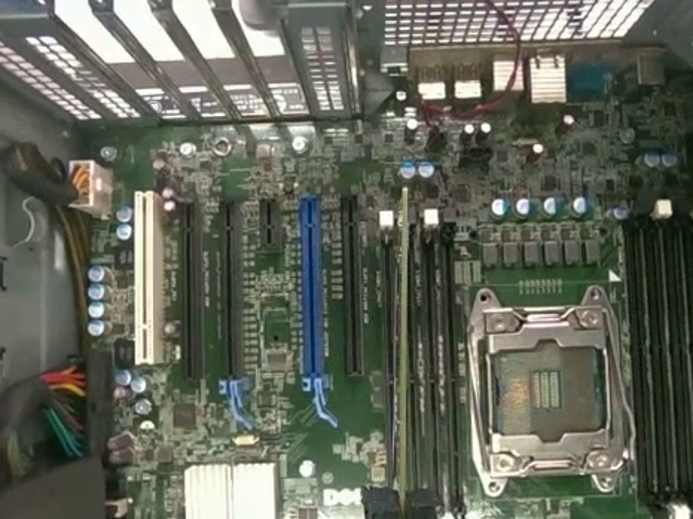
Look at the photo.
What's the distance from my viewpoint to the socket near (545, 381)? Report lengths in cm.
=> Estimated at 28.6 centimeters.
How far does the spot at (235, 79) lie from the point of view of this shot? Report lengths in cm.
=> It's about 26.4 centimeters away.
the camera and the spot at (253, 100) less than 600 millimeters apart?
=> yes
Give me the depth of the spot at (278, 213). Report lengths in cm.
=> That's 30.2 centimeters.
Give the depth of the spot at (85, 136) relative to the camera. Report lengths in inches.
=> 12.4 inches from the camera.
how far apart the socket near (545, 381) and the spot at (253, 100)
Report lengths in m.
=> About 0.199 meters apart.
